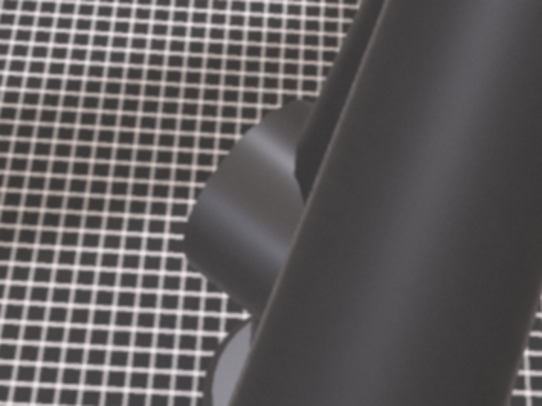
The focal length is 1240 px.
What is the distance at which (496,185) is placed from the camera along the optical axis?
22.8 cm

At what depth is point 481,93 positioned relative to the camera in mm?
234

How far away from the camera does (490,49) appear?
0.778 ft

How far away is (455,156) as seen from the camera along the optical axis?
0.23 metres

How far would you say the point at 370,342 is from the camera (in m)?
0.21
